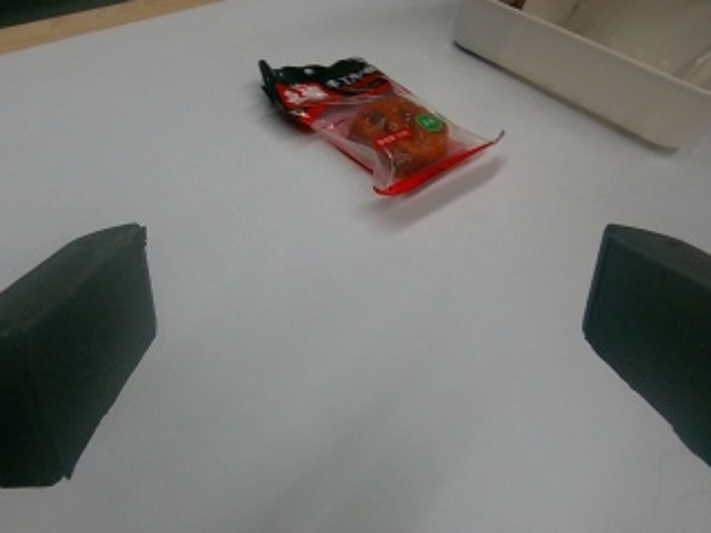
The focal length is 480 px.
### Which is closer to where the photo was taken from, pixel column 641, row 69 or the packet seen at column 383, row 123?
packet seen at column 383, row 123

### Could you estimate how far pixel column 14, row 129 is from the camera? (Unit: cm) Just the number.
27

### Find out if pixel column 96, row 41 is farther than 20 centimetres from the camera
yes

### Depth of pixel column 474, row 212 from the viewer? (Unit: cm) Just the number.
29

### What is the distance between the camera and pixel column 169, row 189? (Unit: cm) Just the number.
26

